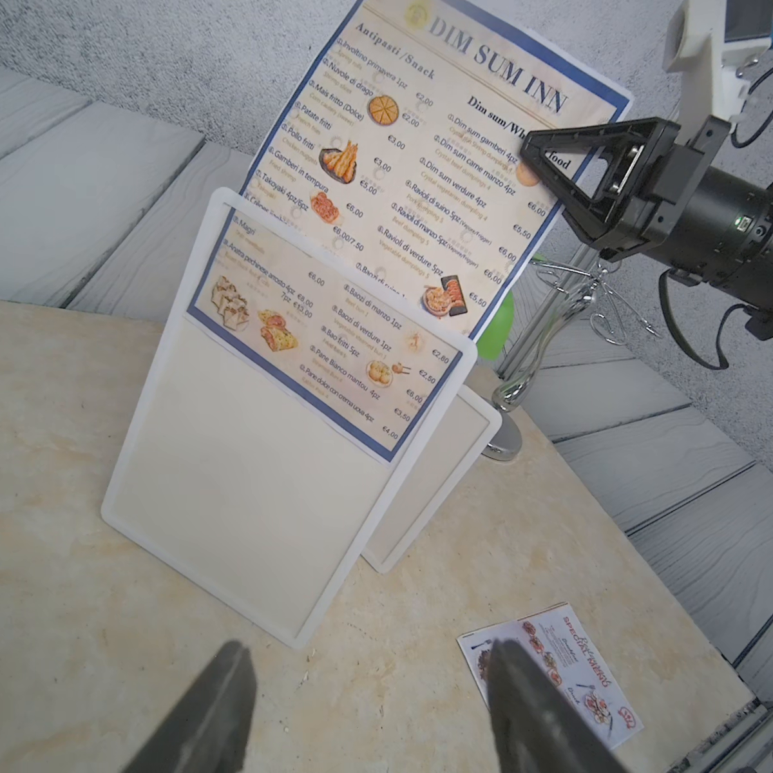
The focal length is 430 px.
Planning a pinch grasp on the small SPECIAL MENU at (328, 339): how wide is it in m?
Best guess: 0.089 m.

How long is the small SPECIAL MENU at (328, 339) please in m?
Around 0.193 m long.

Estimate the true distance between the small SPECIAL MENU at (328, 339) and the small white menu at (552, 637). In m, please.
The distance is about 0.455 m.

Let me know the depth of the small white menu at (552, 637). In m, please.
Roughly 0.530 m.

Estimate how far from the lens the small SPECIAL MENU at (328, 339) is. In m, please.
0.320 m.

